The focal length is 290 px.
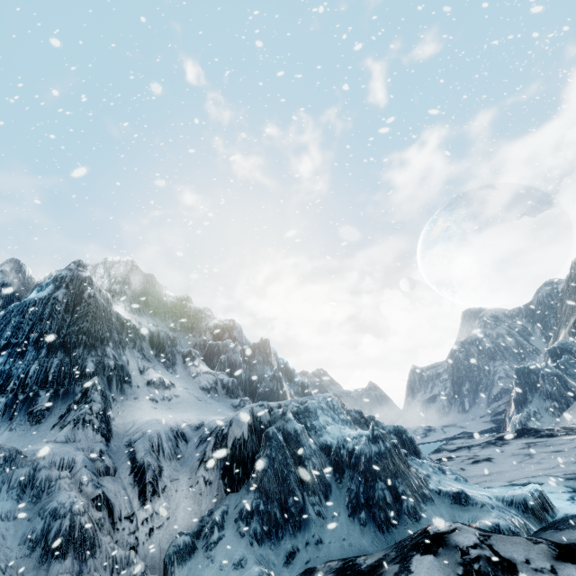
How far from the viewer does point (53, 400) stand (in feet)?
51.1

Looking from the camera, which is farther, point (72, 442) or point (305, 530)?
point (72, 442)

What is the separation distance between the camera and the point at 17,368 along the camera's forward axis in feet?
53.4

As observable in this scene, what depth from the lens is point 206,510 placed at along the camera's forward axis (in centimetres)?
984

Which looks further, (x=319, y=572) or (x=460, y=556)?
(x=319, y=572)

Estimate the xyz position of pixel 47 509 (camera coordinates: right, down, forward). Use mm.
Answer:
(-6106, 5627, 7305)

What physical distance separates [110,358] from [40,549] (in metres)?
14.6

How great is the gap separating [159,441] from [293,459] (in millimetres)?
5720

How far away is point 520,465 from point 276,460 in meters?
15.2

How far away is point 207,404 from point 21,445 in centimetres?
1026

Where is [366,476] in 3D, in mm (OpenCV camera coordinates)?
(2675, 6404, 9781)

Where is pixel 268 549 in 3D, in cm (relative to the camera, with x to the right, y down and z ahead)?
(-56, 760, 837)

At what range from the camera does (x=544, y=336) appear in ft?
240

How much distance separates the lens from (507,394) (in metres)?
61.3

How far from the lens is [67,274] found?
74.9ft

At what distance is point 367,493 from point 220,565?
4780 mm

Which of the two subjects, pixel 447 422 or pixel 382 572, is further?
pixel 447 422

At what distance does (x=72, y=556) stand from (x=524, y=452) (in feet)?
84.6

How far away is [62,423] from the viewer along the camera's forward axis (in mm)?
12070

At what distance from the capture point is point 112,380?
60.4 ft

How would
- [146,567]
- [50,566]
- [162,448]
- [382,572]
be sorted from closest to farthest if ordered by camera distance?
[382,572] < [50,566] < [146,567] < [162,448]

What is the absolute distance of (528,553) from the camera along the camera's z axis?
5.24 metres

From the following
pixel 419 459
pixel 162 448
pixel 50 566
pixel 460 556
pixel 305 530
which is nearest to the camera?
pixel 460 556
